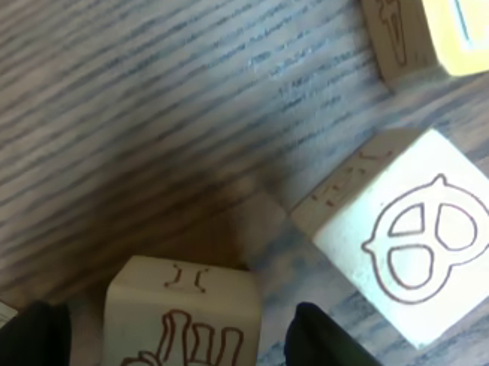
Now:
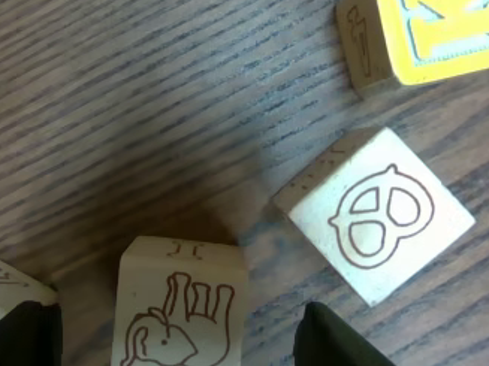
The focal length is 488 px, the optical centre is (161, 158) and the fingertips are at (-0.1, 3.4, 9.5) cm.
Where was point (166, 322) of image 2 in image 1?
out of view
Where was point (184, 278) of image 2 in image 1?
[183, 318]
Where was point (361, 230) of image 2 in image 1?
[403, 257]
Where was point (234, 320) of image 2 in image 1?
out of view
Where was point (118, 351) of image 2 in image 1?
out of view
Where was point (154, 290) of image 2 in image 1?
[147, 330]
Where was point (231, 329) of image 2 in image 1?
out of view
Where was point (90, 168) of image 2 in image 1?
[78, 183]
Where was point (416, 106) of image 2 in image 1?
[460, 99]
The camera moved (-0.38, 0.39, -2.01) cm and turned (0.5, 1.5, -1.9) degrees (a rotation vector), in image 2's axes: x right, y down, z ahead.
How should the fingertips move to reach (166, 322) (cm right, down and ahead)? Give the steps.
Match in image 1: out of view, so can't triangulate
Estimated depth ≈ 11.3 cm
Right of the camera = (x − centre x) × depth ÷ focal length = (166 − 161) × 11.3 ÷ 488 = 0.1 cm
Down from the camera = (y − centre y) × depth ÷ focal length = (322 − 158) × 11.3 ÷ 488 = 3.8 cm
From the fingertips = (right, down, depth) − fingertips = (0.1, 3.8, 11.3) − (-0.1, 3.4, 9.5) = (0.2, 0.4, 1.8) cm
Between the fingers? maybe
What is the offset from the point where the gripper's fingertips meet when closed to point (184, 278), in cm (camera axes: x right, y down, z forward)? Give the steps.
Match in image 1: (183, 318)
Lens distortion: small
Without the rotation = (183, 318) rotated by (-0.5, -1.5, 1.9) degrees = (165, 323)
Parallax in y = 323 − 278 = 45 px
Pixels from centre = 323 − 158 = 165 px
Depth = (focal length × move down − pixels from centre × move ahead) ÷ parallax = (488 × 0.39 − 165 × (-2.01)) ÷ 45 = (190.32 − (-331.65)) ÷ 45 = 521.97 ÷ 45 = 11.6 cm
Right of the camera = (x − centre x) × depth ÷ focal length = (184 − 161) × 11.6 ÷ 488 = 0.5 cm
Down from the camera = (y − centre y) × depth ÷ focal length = (278 − 158) × 11.6 ÷ 488 = 2.9 cm
From the fingertips = (right, down, depth) − fingertips = (0.5, 2.9, 11.6) − (-0.1, 3.4, 9.5) = (0.6, -0.5, 2.1) cm
Between the fingers? no
